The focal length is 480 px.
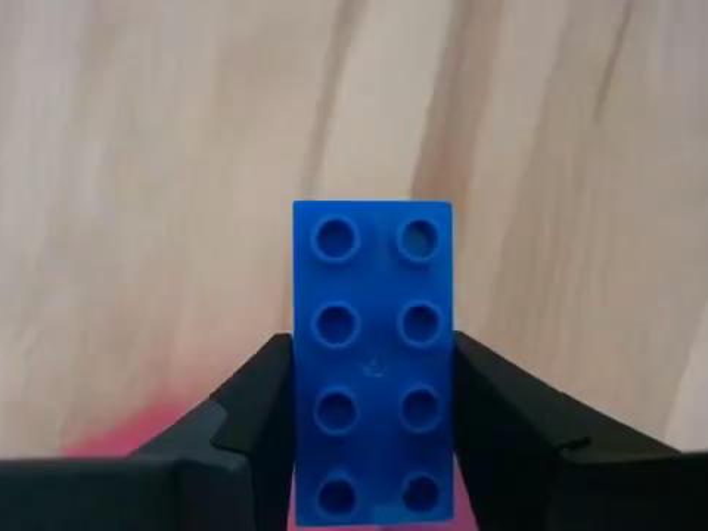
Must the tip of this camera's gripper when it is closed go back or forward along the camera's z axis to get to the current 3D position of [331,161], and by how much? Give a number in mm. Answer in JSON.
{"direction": "forward", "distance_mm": 97}

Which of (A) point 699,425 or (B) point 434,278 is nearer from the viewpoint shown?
(B) point 434,278

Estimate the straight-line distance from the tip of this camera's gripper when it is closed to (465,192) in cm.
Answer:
12.0

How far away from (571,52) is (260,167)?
13.9 cm

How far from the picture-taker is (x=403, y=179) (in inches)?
8.21

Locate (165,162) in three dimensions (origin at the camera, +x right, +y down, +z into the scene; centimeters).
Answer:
(-8.3, -4.5, 20.6)

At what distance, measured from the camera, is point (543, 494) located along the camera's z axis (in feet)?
0.202

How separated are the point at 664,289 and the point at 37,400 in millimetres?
294

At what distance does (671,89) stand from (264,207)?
178 mm

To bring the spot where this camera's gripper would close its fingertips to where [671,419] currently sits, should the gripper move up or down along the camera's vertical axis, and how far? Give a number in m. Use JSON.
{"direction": "down", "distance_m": 0.051}

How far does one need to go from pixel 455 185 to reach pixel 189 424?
0.169 meters

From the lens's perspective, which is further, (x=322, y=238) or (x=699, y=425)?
(x=699, y=425)

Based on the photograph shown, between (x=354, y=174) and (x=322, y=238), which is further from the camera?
(x=354, y=174)

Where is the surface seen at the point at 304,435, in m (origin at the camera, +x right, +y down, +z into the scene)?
(-0.009, 0.031, 0.087)

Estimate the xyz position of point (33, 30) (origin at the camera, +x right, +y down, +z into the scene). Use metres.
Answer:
(-0.138, -0.101, 0.198)

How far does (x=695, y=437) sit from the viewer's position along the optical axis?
8.89 inches

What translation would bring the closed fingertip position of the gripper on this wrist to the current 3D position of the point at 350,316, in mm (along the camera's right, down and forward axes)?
(-6, -11, -20)

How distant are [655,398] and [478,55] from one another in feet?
0.569

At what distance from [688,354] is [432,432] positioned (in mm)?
189

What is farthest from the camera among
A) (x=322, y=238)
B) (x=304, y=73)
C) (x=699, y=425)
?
(x=699, y=425)

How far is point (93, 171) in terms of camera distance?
0.206 metres

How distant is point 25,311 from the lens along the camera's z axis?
0.214 meters

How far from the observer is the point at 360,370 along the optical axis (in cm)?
8.9

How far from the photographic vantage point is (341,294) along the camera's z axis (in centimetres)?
9.0

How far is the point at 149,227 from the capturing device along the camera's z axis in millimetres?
210

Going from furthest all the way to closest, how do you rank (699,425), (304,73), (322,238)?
(699,425) → (304,73) → (322,238)

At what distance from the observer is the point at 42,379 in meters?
0.219
